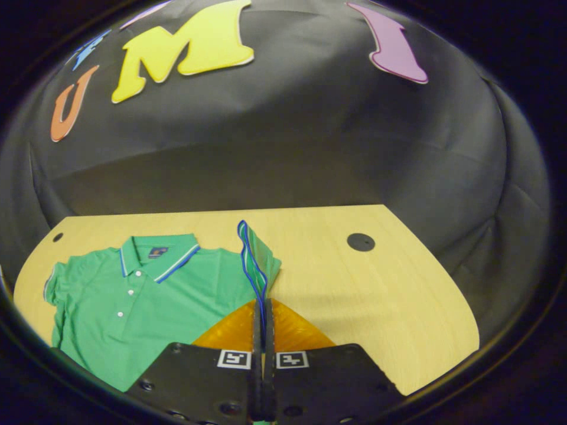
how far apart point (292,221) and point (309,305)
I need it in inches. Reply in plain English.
roughly 8.1 inches
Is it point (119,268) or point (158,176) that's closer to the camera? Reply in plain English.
Point (119,268) is closer to the camera.
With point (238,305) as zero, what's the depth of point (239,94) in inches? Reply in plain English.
Around 1.9 inches deeper.
